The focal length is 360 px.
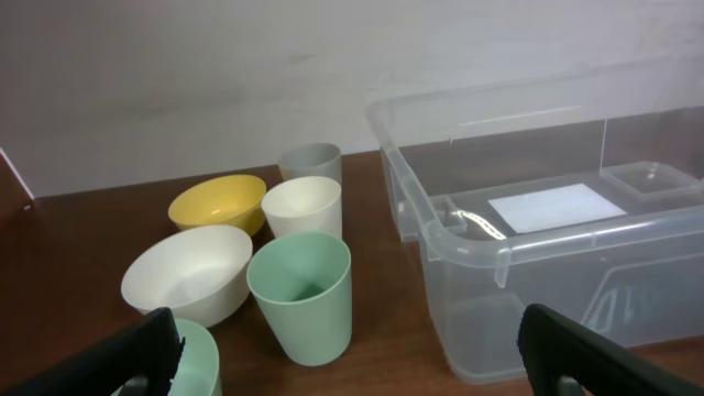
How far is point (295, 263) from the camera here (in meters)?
0.290

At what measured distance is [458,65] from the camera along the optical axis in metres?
0.556

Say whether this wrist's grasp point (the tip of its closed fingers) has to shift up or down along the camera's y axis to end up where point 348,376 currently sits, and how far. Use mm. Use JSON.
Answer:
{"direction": "down", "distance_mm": 95}

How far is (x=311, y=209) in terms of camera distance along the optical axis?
1.215 feet

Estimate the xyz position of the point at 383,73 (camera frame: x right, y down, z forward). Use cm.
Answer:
(4.6, -19.6, 55.6)

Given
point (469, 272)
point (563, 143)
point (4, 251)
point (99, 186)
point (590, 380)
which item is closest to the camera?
point (590, 380)

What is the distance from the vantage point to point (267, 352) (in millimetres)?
286

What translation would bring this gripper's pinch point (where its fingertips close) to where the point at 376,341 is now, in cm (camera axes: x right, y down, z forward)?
(1.9, 7.9, 18.5)

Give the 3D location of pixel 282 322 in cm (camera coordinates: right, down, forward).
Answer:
(-4.8, 8.2, 23.6)

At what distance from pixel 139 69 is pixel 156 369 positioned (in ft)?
1.890

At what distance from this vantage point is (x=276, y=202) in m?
0.354

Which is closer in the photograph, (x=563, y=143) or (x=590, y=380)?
(x=590, y=380)

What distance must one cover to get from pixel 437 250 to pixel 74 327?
36.8 centimetres

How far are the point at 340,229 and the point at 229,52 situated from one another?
1.149 ft

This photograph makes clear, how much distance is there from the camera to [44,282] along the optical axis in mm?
408

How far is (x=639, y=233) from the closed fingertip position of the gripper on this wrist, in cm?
15.4

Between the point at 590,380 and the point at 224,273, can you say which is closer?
the point at 590,380

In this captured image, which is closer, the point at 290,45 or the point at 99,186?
the point at 290,45

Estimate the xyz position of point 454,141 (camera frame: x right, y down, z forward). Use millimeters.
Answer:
(119, -68, 421)

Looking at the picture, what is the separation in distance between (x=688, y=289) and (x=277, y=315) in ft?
0.814

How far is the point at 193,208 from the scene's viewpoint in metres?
0.460

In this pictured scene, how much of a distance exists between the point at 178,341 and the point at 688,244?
9.32 inches

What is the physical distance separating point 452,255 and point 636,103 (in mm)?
404

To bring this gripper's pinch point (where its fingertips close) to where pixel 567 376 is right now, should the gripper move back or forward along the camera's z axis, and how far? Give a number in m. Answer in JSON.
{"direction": "back", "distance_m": 0.018}

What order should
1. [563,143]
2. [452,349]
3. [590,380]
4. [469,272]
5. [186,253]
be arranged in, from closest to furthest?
[590,380] < [469,272] < [452,349] < [186,253] < [563,143]

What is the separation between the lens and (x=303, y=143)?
1.982 ft

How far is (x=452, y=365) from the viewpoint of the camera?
0.776 feet
